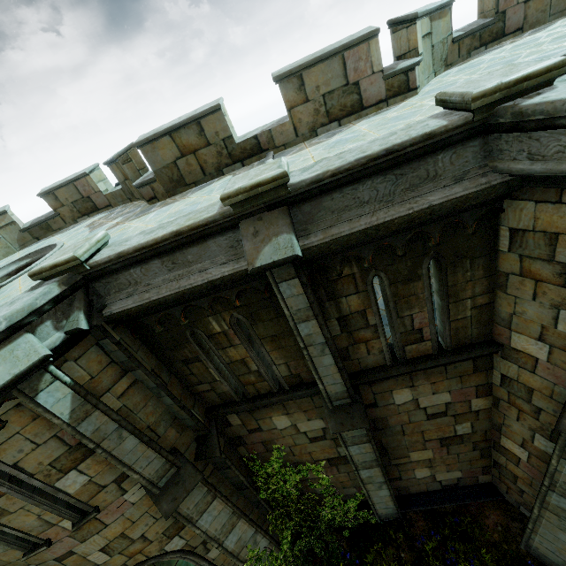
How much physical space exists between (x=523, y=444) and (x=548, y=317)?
3.96 m

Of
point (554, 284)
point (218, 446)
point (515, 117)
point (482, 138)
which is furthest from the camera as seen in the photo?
point (218, 446)

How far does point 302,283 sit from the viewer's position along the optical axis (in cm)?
447

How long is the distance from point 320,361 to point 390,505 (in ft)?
20.2

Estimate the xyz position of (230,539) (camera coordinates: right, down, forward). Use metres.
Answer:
(-1.35, 6.55, 7.24)

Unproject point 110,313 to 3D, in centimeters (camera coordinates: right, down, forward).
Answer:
(-306, 54, 502)

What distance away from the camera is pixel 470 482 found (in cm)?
843

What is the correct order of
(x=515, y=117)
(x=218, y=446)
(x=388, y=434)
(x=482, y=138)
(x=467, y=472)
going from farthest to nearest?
(x=467, y=472) → (x=388, y=434) → (x=218, y=446) → (x=482, y=138) → (x=515, y=117)

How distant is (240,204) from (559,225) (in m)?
4.27

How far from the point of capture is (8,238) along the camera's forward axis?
10.6 m

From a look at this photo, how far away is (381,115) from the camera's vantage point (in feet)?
19.9

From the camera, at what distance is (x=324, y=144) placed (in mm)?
5844

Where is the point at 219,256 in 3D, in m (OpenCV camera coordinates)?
(-1.03, -0.42, 4.61)

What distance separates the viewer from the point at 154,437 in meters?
6.22

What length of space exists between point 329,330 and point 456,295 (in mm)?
2419

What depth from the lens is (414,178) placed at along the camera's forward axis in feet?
12.9

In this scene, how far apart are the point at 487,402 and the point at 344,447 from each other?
3569 millimetres

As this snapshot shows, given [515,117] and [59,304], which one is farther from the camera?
[59,304]

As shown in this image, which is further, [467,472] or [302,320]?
[467,472]

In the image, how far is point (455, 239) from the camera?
15.0ft

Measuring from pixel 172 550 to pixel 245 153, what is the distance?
10.1 m

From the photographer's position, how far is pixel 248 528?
7.59m

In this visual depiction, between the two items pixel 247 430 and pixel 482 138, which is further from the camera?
pixel 247 430
